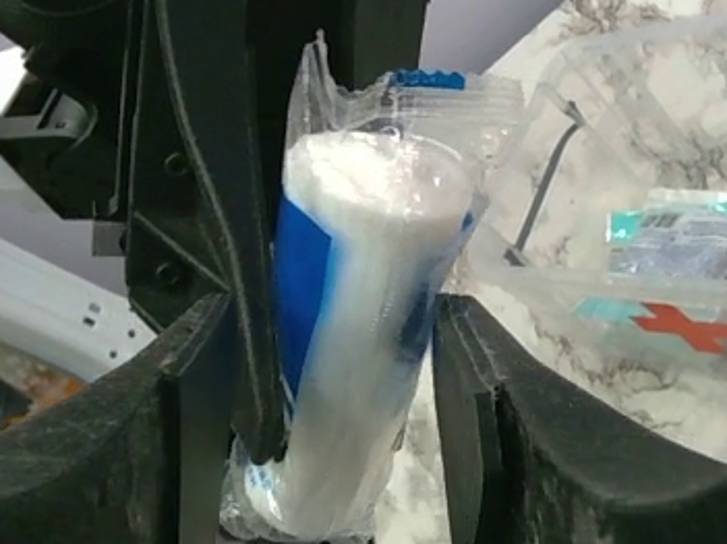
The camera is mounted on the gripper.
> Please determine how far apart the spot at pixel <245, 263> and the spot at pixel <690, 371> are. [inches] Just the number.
14.4
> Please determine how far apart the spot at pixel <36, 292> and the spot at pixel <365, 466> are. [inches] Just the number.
16.5
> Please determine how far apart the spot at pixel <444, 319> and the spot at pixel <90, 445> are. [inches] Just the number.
2.4
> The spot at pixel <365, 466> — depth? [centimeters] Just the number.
16.1
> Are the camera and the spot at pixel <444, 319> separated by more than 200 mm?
No.
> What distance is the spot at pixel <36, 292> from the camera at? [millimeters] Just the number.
524
